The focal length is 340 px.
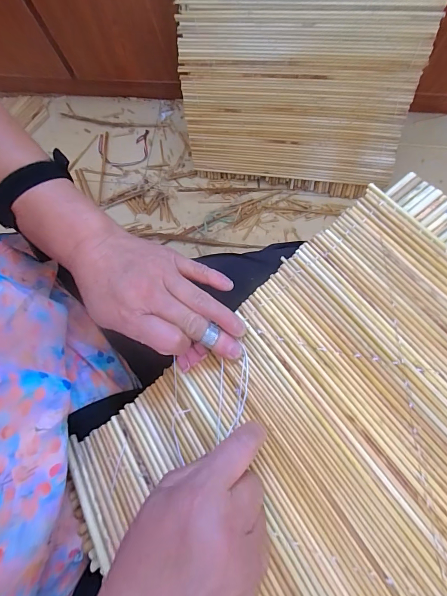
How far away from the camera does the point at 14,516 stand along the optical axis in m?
0.260

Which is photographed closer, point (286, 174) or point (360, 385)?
point (360, 385)

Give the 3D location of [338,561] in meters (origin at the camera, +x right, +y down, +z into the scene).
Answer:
(0.075, 0.158, 0.262)

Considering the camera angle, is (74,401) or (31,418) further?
(74,401)

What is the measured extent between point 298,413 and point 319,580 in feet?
0.301

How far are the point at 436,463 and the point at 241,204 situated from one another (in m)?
0.633

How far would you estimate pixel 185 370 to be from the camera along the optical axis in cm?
31.1

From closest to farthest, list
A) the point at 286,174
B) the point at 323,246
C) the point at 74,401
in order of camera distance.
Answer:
the point at 323,246, the point at 74,401, the point at 286,174

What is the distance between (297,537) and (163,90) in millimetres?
884

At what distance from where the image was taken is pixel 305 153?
2.278 ft

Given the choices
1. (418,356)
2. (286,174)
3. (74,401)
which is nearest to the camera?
(418,356)

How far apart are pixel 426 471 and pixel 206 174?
70.0cm

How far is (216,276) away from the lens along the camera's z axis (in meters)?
0.300

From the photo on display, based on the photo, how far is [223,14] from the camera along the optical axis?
0.487 m

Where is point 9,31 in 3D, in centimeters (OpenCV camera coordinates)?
(-45.9, -57.3, 61.9)

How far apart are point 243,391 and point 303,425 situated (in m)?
0.051

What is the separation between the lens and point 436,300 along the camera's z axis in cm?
25.9

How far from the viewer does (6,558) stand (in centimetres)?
25.5

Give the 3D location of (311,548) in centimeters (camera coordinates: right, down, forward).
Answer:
(5.9, 15.4, 26.7)

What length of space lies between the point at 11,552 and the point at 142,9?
796 millimetres

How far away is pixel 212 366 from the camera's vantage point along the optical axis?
0.308 meters

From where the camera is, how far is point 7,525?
25.8 cm
